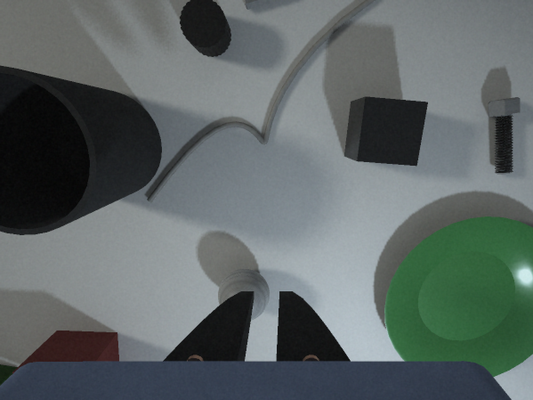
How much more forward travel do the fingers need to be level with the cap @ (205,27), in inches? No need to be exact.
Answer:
To be level with the cap @ (205,27), the gripper must still advance 3 inches.
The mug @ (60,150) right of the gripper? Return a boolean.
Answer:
false
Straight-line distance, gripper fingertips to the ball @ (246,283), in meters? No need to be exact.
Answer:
Distance from the claw tips to the ball @ (246,283) is estimated at 0.08 meters.
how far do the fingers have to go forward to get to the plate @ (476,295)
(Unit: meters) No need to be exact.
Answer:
In the pointing direction, the distance still to close between the jaws and the plate @ (476,295) is 0.11 meters.
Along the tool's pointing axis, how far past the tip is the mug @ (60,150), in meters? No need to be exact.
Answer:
For the fingertips to be even with the mug @ (60,150), the arm must advance 0.10 meters.
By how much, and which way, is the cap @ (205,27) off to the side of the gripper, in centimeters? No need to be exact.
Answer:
The left-right offset of the cap @ (205,27) with respect to the end effector is 4 centimeters left.
